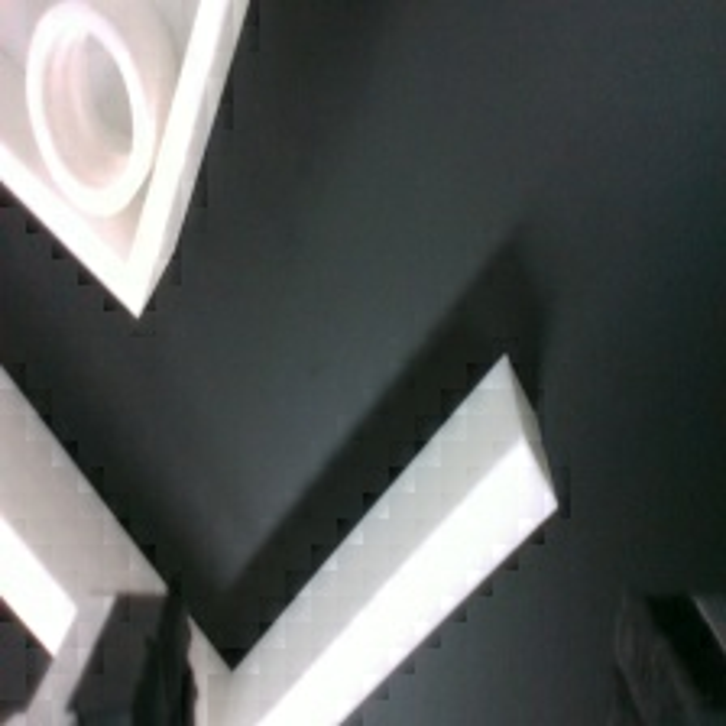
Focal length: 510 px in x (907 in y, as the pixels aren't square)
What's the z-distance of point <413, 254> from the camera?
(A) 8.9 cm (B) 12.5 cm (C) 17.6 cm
(C)
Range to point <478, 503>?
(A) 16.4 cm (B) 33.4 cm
(A)
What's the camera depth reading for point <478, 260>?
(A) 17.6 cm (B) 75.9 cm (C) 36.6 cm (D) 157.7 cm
(A)
